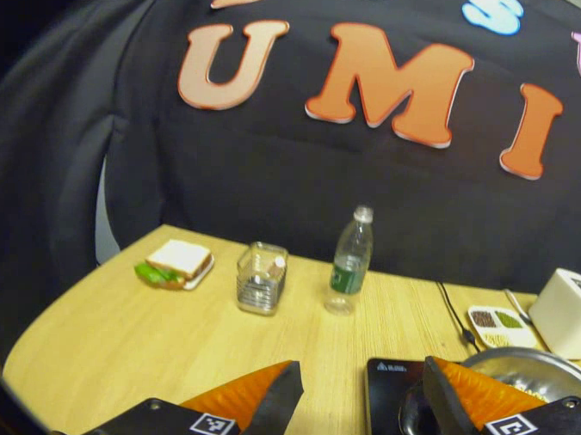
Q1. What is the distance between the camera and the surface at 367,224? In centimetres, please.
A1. Roughly 45.6 cm.

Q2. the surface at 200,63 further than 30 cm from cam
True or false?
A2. True.

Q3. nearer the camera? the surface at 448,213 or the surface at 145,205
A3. The surface at 448,213.

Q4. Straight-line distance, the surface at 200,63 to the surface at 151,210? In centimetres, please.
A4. Roughly 55.2 cm.

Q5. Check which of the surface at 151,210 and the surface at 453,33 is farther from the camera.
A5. The surface at 151,210.

